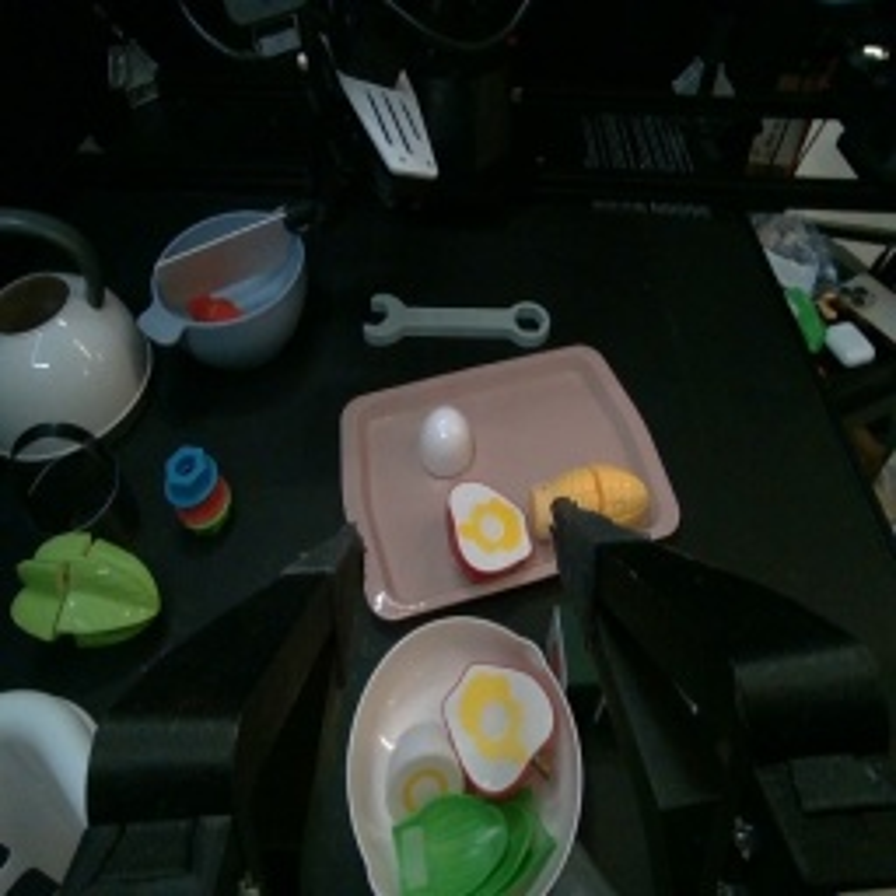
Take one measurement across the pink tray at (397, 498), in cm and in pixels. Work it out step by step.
True size ≈ 22.9 cm
Edges: (348, 517), (649, 436)
Apparent size = √((649 − 348)² + (517 − 436)²) = 312 px
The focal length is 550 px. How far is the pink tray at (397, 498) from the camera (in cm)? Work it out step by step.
Depth = focal length × true size / apparent size = 550 × 22.9 / 312 = 40.4 cm
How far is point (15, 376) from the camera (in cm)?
37.8
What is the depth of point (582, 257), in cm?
54.5
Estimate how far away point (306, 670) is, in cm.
7.9
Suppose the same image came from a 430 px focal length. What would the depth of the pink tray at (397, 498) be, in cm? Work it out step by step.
Depth = focal length × true size / apparent size = 430 × 22.9 / 312 = 31.6 cm
